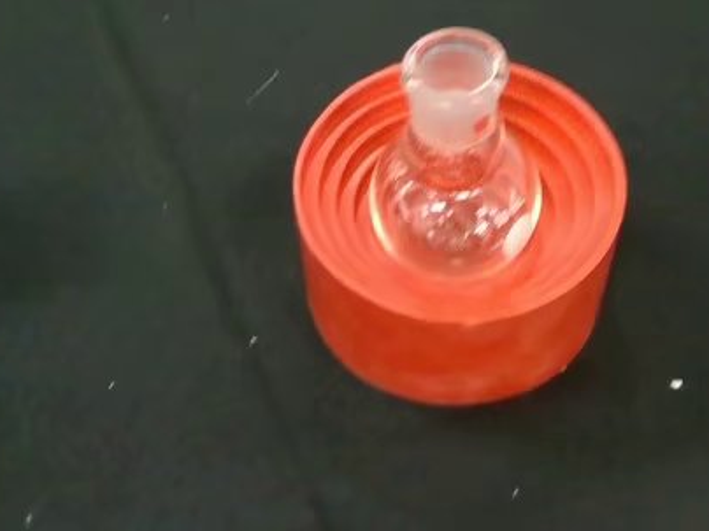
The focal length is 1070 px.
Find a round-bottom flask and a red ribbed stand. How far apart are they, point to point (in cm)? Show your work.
Round-bottom flask: at (457, 188), depth ≈ 28.8 cm
Red ribbed stand: at (429, 340), depth ≈ 28.6 cm
Offset in the image plane ≈ 4.2 cm
Depth offset = 28.8 − 28.6 = 0.2 cm
Total distance = √(offset in the image plane² + depth offset²) = √(4.2² + 0.2²) = 4.2 cm
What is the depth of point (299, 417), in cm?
31.4
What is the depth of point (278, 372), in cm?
32.4
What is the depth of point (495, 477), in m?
0.299
